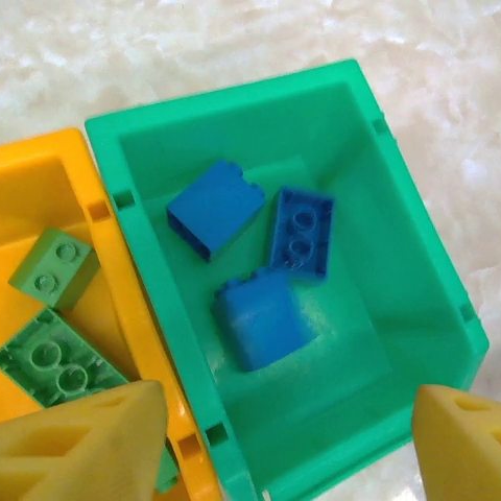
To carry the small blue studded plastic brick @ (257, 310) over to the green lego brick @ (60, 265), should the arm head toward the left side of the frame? Yes.
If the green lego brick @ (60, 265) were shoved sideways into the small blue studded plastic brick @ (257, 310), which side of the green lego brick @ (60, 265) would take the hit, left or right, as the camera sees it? Right.
